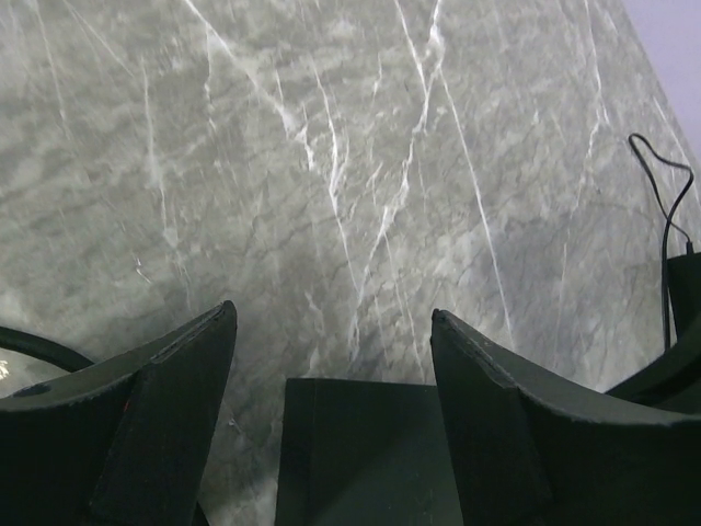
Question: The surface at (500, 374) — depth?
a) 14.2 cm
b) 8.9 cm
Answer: b

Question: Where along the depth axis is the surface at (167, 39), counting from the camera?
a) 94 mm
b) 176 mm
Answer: b

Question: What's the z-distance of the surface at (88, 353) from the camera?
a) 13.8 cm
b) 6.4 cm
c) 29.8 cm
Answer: a

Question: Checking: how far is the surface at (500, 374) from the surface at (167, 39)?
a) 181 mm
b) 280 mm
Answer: a

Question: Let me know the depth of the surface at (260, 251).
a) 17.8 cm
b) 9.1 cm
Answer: a

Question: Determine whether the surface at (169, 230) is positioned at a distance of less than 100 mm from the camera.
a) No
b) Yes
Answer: a

